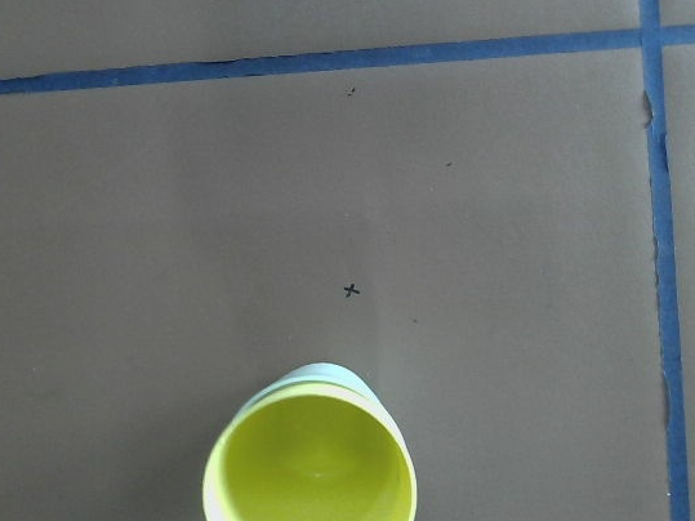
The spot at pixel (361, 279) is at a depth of 31.8 centimeters.
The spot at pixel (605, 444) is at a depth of 31.6 centimeters.
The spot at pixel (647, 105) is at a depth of 31.4 centimeters.
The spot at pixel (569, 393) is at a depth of 31.7 centimeters.
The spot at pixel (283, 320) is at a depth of 31.9 centimeters.
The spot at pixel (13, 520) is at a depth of 32.2 centimeters.
